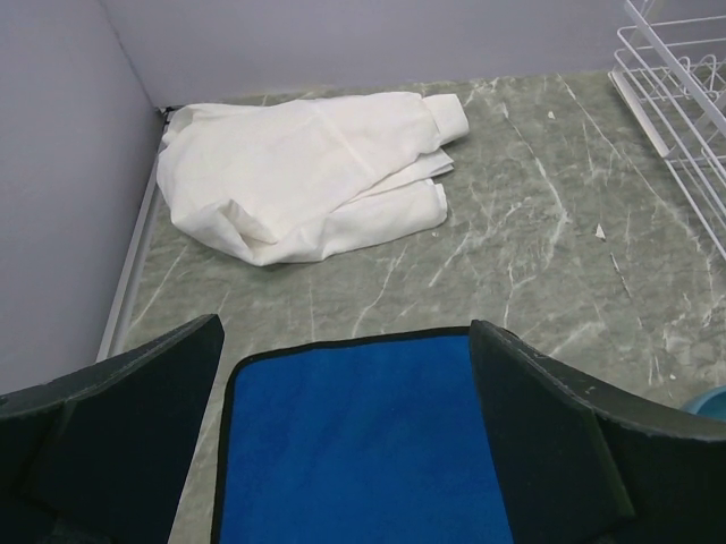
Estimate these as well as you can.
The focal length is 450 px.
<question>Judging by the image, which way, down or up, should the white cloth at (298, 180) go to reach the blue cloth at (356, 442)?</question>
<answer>down</answer>
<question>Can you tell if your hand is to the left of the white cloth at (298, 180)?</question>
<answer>no</answer>
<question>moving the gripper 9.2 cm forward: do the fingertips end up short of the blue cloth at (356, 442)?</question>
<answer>no</answer>
